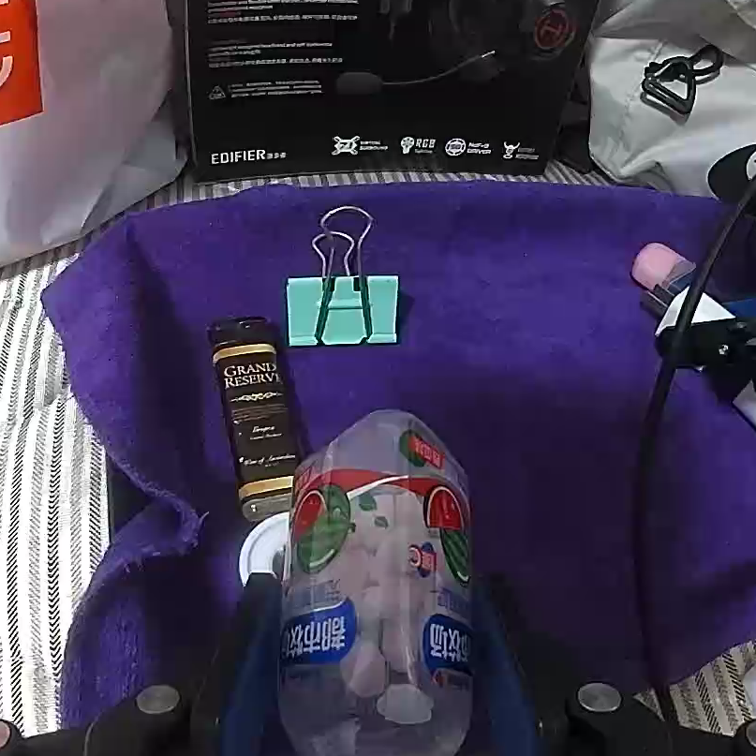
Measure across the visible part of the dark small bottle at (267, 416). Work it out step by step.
Real size: about 2.2 cm
Opposite edges: (226, 423), (292, 412)
Size in the image = sqrt((292 - 226)^2 + (423 - 412)^2) = 67 px
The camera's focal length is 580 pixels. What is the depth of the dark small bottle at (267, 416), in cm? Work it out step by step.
Depth = focal length * real size / size in the image = 580 * 2.2 / 67 = 19.0 cm
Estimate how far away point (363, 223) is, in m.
0.234
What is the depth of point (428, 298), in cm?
24.0
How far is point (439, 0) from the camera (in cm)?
21.7
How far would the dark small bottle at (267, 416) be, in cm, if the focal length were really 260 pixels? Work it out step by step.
Depth = focal length * real size / size in the image = 260 * 2.2 / 67 = 8.5 cm
